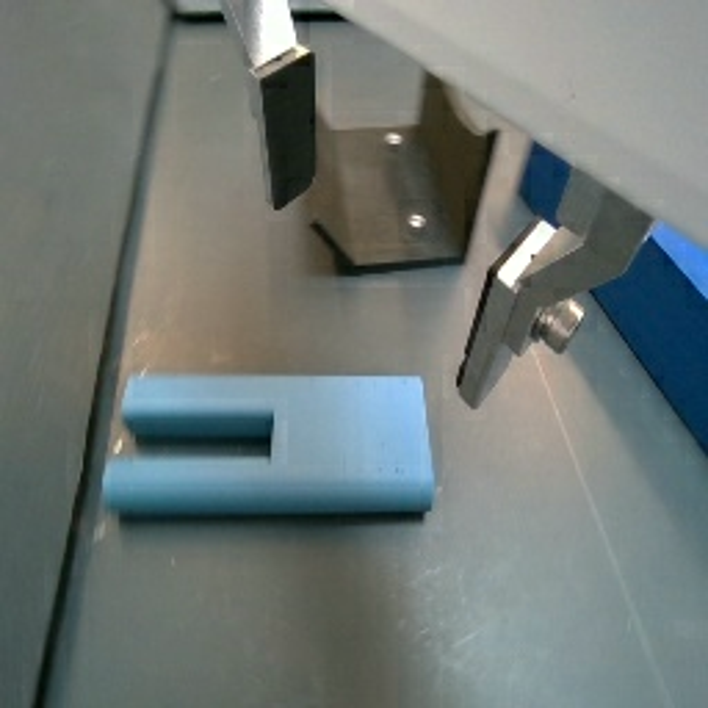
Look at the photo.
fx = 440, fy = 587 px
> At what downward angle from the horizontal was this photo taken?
~52 deg
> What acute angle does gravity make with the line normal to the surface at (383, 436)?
~1 deg
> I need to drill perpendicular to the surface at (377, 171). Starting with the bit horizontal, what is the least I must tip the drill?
~90 deg
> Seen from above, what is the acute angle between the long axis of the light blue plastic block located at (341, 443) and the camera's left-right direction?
~2 deg
